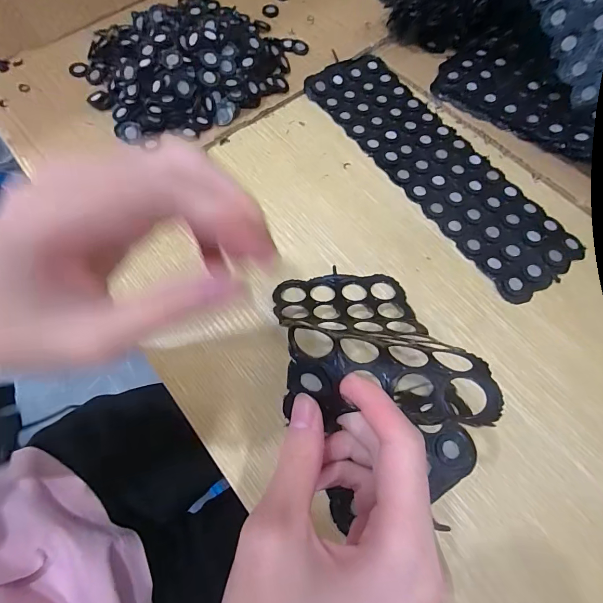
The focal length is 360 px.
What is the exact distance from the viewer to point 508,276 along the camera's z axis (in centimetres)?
29.0

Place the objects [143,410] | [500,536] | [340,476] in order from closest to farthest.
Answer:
[340,476], [500,536], [143,410]

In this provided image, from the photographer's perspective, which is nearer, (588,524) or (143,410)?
(588,524)

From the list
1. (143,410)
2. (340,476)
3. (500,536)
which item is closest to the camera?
(340,476)

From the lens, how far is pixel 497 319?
0.278 metres

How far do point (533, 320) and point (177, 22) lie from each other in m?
0.416

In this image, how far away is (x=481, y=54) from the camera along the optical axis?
0.381m

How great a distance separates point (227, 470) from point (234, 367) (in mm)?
65

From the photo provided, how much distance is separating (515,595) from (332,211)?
0.285m

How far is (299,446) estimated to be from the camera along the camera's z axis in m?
0.158

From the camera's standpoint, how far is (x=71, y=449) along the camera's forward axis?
379 mm

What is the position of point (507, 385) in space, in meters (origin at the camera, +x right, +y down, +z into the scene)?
(0.145, 0.059, 0.256)

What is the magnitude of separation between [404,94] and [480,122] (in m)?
0.082

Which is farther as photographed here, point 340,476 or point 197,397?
point 197,397

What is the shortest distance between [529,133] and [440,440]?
11.77 inches

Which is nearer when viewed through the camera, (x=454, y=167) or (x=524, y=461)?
(x=524, y=461)

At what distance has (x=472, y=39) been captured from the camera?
386mm

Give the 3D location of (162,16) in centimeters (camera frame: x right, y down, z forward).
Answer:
(-13.8, -28.2, 36.1)

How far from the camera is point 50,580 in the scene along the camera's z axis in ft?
0.951

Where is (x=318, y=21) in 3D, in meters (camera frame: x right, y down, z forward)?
(0.019, -0.320, 0.416)

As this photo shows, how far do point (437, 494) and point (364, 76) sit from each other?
1.289ft

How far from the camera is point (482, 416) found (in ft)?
0.541

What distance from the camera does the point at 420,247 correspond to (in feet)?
0.991
